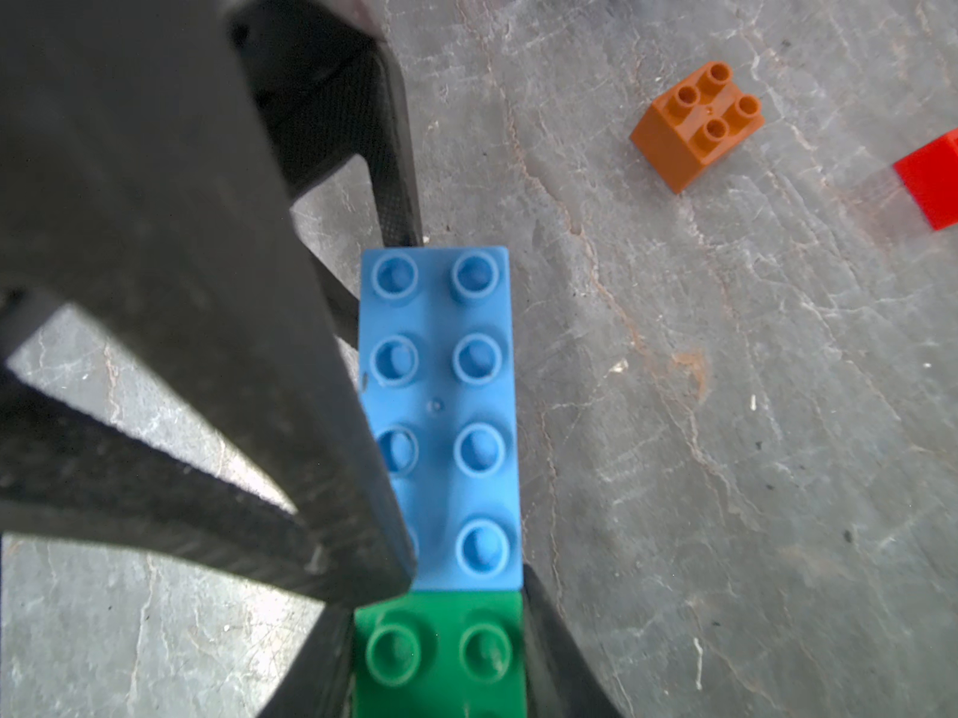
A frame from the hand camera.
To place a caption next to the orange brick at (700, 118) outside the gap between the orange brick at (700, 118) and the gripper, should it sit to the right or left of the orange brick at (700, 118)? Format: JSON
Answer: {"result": "right"}
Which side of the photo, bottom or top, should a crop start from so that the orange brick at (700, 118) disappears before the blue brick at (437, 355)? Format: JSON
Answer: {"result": "top"}
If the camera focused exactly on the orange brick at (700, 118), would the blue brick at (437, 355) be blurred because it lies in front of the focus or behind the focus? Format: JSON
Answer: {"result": "in front of the focus"}
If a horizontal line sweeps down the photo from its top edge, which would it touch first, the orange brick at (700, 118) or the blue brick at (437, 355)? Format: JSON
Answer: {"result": "the orange brick"}
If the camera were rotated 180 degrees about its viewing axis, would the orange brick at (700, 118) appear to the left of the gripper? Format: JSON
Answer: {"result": "yes"}
